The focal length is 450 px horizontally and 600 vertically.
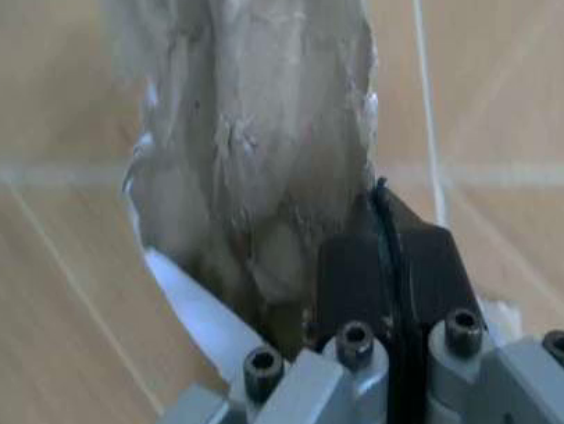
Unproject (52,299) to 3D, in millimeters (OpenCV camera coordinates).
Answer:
(-104, 30, 216)

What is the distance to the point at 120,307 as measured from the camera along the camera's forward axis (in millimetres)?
214

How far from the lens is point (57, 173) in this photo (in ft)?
0.76

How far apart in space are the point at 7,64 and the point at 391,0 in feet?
0.69

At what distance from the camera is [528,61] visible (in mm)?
245

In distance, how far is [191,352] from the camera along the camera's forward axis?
0.21m

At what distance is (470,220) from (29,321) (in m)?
0.21

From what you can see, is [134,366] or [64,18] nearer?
[134,366]

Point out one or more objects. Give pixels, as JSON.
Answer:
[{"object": "grey wrapper", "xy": [243, 128]}]

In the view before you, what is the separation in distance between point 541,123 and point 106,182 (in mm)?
230

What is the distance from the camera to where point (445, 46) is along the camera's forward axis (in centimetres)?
24.8

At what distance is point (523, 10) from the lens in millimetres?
254

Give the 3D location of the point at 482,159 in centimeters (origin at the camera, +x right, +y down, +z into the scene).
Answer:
(10.7, -2.1, 22.9)

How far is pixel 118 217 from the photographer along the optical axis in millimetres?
226

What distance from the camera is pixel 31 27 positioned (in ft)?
0.84

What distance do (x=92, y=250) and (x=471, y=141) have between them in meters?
0.20
